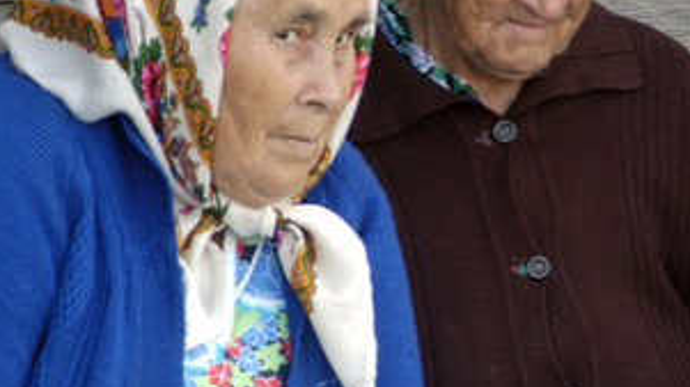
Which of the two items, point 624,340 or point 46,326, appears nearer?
point 46,326

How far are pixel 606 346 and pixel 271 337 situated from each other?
1014mm

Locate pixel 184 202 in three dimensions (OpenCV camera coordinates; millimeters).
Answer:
(-202, 12, 5050)

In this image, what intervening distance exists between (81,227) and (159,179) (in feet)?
0.78

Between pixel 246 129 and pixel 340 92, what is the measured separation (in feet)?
0.46

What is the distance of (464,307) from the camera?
6066 mm

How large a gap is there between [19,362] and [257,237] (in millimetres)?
662

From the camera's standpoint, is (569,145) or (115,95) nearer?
(115,95)

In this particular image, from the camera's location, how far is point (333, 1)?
5.04 m

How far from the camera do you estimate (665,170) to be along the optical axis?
6.33 meters

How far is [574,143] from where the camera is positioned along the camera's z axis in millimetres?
6302

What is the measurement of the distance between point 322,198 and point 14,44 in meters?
0.72

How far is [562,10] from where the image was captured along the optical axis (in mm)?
6060

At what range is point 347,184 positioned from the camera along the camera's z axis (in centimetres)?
556

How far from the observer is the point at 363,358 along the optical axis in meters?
5.19

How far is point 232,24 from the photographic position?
4877 mm

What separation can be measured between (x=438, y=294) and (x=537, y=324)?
16cm

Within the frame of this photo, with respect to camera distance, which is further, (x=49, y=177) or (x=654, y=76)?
(x=654, y=76)

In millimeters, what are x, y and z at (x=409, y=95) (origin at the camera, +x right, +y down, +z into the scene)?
(99, -153, 6196)

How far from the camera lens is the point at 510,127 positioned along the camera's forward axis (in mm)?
6229

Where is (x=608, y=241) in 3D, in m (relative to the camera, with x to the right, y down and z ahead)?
(0.41, 0.08, 6.21)
